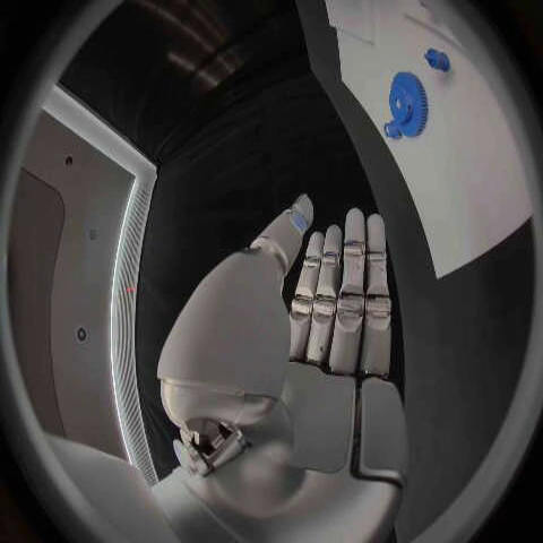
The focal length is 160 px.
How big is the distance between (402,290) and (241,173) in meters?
0.891

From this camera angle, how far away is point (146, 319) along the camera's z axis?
3.336 feet

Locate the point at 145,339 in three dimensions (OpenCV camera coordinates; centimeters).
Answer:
(-111.6, 48.1, 100.4)

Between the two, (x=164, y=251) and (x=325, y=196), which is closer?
(x=325, y=196)

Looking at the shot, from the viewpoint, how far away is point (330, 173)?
65.3 centimetres

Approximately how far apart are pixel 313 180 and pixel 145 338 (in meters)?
1.586

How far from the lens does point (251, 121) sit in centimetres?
85.2

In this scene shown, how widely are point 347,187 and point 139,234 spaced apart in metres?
1.689

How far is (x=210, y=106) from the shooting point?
88.5cm

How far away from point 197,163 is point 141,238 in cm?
79.8

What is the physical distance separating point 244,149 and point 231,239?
18.92 inches

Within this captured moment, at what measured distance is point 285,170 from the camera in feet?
2.410

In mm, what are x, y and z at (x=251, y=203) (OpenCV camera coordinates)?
(-115, -294, 783)

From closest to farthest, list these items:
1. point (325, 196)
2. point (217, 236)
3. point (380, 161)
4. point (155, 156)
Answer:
point (380, 161), point (325, 196), point (217, 236), point (155, 156)

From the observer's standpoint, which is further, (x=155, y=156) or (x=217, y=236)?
(x=155, y=156)

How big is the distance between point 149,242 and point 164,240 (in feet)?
0.876

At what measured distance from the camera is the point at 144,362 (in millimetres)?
987

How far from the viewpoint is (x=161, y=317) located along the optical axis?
94.9cm

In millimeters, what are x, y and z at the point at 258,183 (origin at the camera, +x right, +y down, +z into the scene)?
(-80, -384, 782)

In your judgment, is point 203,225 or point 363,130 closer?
point 363,130

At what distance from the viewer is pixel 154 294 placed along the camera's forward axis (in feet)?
3.278

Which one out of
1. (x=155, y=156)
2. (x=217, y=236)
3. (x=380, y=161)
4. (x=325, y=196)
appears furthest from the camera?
(x=155, y=156)

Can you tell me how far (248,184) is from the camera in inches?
31.59
